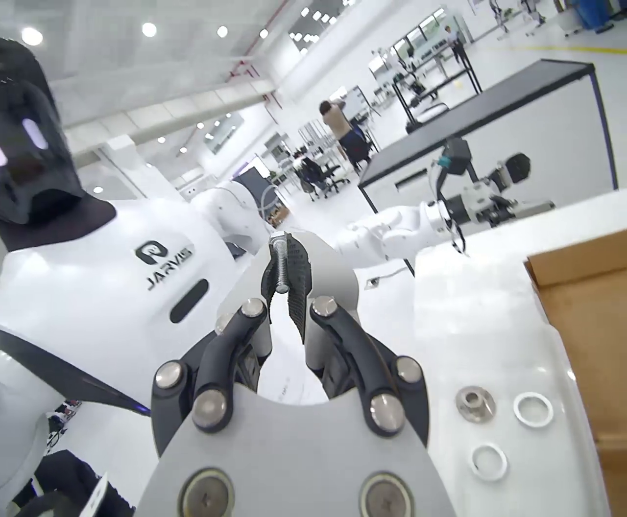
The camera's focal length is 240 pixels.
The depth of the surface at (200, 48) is 4.7 meters.
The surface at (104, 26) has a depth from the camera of 3.0 meters.
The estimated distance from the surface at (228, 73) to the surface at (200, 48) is 1.3 meters.
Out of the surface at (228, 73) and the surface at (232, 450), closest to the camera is the surface at (232, 450).
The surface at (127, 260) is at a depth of 0.3 meters.
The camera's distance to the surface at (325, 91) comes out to 6.1 meters.
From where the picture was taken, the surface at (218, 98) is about 5.8 meters away.
